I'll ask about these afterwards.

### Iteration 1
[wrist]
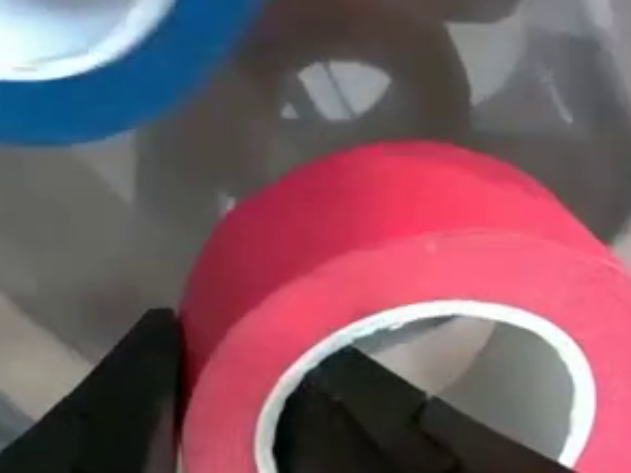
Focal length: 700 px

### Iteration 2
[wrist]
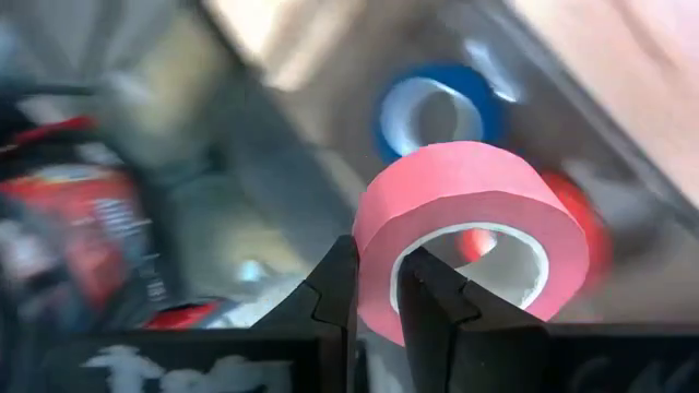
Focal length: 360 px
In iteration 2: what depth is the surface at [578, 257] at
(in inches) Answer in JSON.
{"value_in": 3.8}
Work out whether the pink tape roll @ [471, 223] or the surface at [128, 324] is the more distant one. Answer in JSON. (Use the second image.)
{"value": "surface at [128, 324]"}
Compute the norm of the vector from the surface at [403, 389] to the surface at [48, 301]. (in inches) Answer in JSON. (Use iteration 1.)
{"value_in": 3.8}
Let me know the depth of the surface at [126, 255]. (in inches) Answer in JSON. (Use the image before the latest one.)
{"value_in": 5.6}
